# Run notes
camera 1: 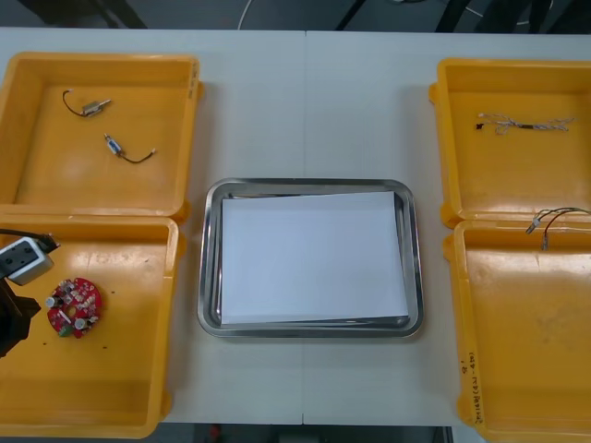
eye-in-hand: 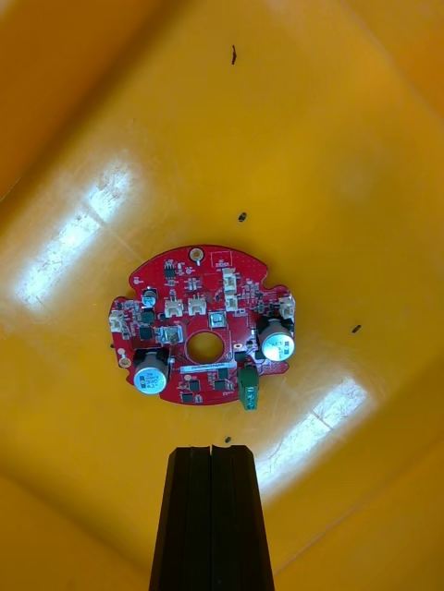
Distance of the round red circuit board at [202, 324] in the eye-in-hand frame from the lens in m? 0.180 m
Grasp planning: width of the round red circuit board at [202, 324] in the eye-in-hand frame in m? 0.089 m
